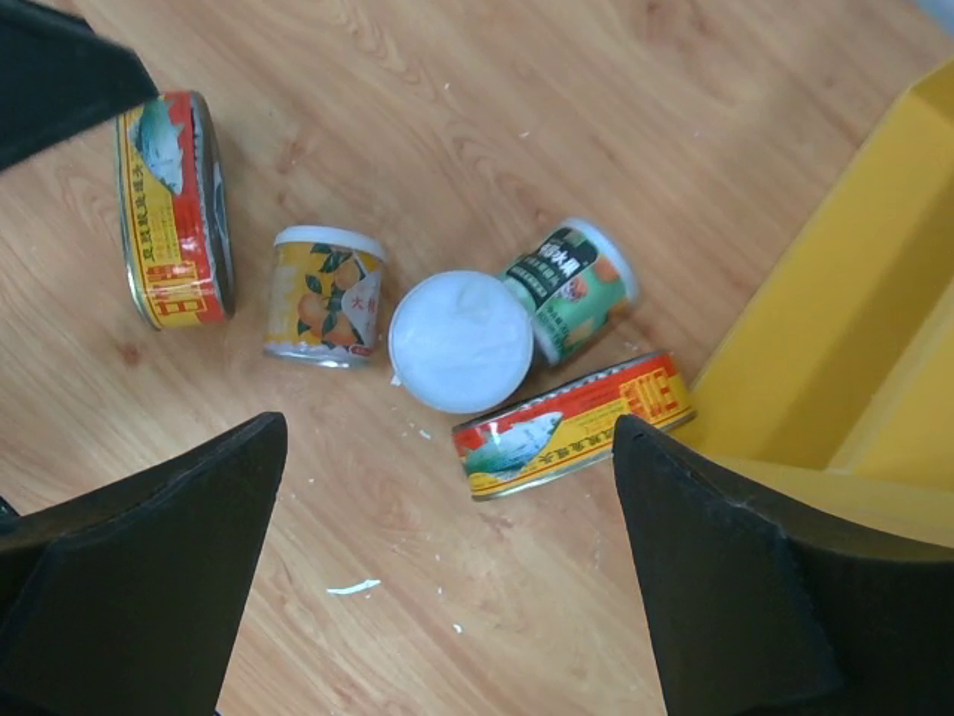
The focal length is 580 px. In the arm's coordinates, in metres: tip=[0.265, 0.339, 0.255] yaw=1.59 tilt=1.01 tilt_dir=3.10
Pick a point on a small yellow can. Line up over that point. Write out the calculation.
Small yellow can: at (325, 279)
Spot straight below the gripper: (433, 433)
Error right in the image ≈ -0.061 m
Error up in the image ≈ 0.085 m
Image right, in the arm's axes = (cos(yaw), sin(yaw)) = (cos(1.59), sin(1.59)) = (-0.019, 1.000)
Image up, in the arm's axes = (-sin(yaw), cos(yaw)) = (-1.000, -0.019)
Move = error right * image right + error up * image up = -0.061 * (-0.019, 1.000) + 0.085 * (-1.000, -0.019) = (-0.084, -0.063) m
Goal = tip + move = (0.265, 0.339) + (-0.084, -0.063) = (0.181, 0.276) m
Length of the move = sqrt((-0.084)^2 + (-0.063)^2) = 0.105 m
Lined up already (within 0.02 m)? 0.105 >= 0.02, so no
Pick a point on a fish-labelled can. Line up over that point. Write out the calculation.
Fish-labelled can: at (176, 249)
Spot straight below the gripper: (433, 433)
Error right in the image ≈ -0.143 m
Error up in the image ≈ 0.100 m
Image right, in the arm's axes = (cos(yaw), sin(yaw)) = (cos(1.59), sin(1.59)) = (-0.019, 1.000)
Image up, in the arm's axes = (-sin(yaw), cos(yaw)) = (-1.000, -0.019)
Move = error right * image right + error up * image up = -0.143 * (-0.019, 1.000) + 0.100 * (-1.000, -0.019) = (-0.097, -0.145) m
Goal = tip + move = (0.265, 0.339) + (-0.097, -0.145) = (0.168, 0.194) m
Length of the move = sqrt((-0.097)^2 + (-0.145)^2) = 0.174 m
Lined up already (within 0.02 m)? 0.174 >= 0.02, so no
